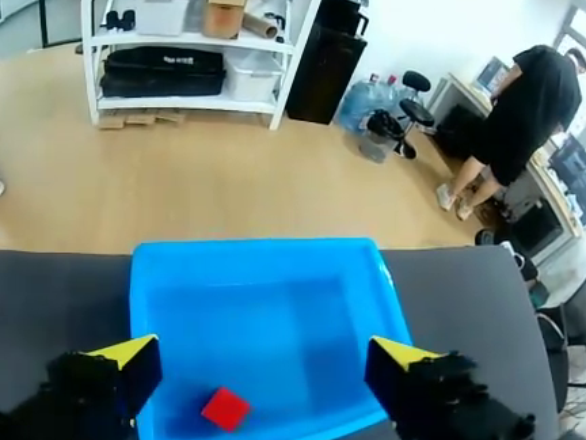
**Identify whichever of point (247,360) and the red cube near (224,410) lies farther from the camera.**
point (247,360)

**What's the camera's distance to point (18,279)? No need to be exact.**
193mm

**how far away is point (233,254) from the camera in this shot
No need to be exact.**
229mm

**Any idea how far the red cube near (224,410) is from point (247,360)? No need to be exact.**
61mm

**Can you estimate how far point (233,254) is from point (240,144)? No need to be exact.**
1409mm

